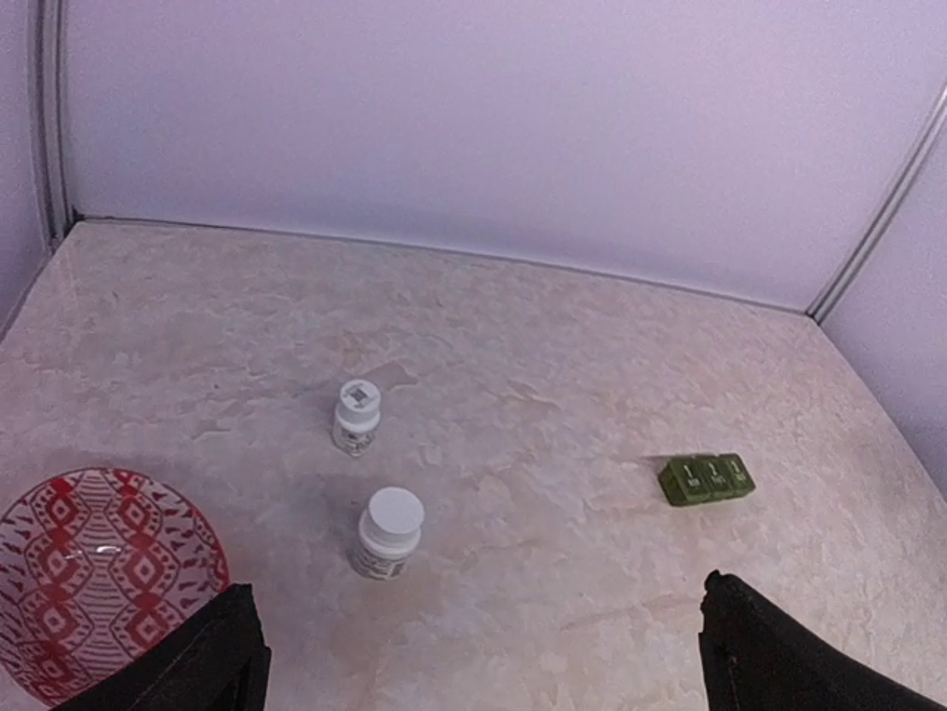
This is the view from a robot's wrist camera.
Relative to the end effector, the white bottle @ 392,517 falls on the left.
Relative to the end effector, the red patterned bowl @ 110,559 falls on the left.
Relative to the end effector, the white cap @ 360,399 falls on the left.
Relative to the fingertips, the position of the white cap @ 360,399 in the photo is higher.
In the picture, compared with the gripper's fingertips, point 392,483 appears higher.
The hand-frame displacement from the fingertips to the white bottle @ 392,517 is 42 millimeters left, 98 millimeters down and 130 millimeters forward.
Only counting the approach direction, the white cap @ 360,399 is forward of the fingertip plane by 211 millimeters.
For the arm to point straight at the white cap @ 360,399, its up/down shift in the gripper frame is 76 millimeters down.
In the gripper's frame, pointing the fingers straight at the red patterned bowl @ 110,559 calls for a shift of 184 millimeters left and 94 millimeters down.
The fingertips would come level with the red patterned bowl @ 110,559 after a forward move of 78 millimeters.
